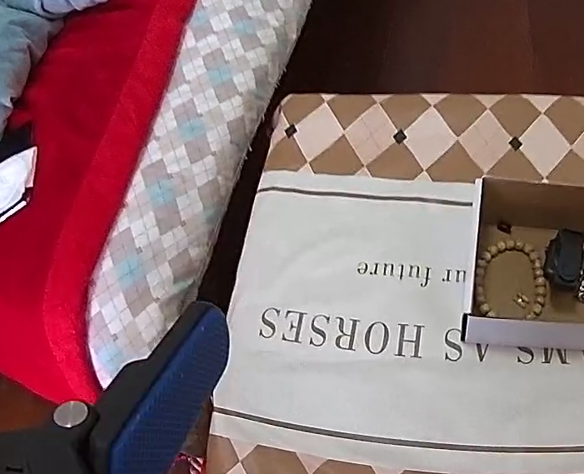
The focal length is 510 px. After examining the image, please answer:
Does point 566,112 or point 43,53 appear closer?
point 566,112

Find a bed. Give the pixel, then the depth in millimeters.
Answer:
(96, 26), 677 millimeters

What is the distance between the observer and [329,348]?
0.433m

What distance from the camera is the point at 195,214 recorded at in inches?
21.73

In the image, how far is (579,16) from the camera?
1122 mm

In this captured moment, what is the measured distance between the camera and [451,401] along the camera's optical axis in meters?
0.385

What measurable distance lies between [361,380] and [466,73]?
93.1cm

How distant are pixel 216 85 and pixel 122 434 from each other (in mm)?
574

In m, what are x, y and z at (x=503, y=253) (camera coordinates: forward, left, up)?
(0.428, -0.186, -0.018)

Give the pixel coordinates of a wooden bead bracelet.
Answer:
[512, 277]

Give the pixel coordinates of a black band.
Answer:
(566, 256)

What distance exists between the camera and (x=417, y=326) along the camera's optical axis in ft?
1.381

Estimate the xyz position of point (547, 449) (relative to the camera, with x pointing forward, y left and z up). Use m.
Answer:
(0.343, -0.186, -0.176)

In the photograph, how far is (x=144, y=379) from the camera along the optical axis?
95mm

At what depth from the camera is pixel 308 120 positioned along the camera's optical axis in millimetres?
558

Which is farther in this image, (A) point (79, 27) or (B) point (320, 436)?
(A) point (79, 27)

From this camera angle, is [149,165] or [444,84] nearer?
[149,165]

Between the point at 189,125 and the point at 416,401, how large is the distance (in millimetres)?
385

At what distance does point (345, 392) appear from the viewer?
0.411 metres

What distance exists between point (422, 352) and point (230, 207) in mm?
309
